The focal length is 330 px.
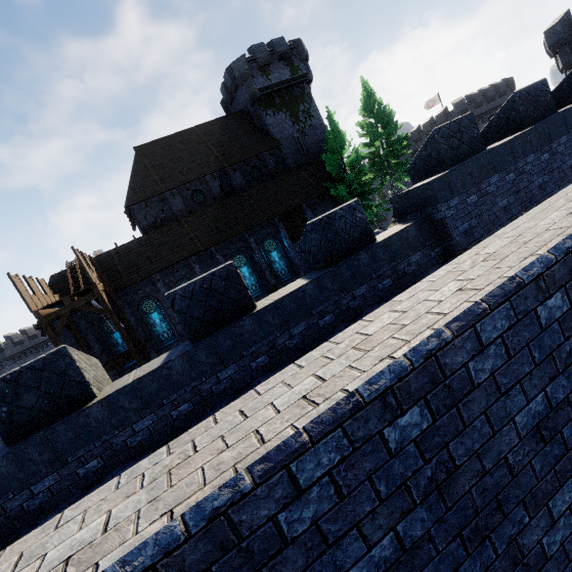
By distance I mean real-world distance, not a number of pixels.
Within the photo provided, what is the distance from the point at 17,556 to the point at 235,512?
1451mm

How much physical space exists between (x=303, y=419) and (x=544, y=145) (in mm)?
9637

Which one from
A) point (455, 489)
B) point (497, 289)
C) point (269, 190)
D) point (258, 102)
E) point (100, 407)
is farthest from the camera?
point (258, 102)

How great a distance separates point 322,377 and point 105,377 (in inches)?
212

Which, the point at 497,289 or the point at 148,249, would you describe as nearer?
the point at 497,289

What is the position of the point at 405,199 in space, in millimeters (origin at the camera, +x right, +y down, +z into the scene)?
(2728, -1991, 7629)

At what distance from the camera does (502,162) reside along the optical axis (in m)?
7.58

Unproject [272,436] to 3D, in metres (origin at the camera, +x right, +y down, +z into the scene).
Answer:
(-0.08, 0.86, 1.85)

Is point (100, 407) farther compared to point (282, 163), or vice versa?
point (282, 163)

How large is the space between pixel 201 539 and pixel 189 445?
71cm

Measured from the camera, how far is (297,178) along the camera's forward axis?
30449 mm

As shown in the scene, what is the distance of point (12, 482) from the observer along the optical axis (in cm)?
447

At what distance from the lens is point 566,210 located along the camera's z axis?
3.24 meters

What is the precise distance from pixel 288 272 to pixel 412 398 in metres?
27.0

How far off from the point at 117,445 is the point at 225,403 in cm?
175

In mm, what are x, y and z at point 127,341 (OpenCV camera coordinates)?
(-8797, 3054, 17809)

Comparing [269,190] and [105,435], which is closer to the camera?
[105,435]

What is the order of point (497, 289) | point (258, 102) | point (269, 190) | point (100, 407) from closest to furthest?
point (497, 289)
point (100, 407)
point (269, 190)
point (258, 102)

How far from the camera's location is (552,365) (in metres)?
2.46

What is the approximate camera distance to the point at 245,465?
1712mm

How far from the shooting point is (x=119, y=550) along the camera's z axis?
5.01 feet

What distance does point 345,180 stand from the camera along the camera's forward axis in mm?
26174

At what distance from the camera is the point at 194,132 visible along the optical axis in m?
31.9
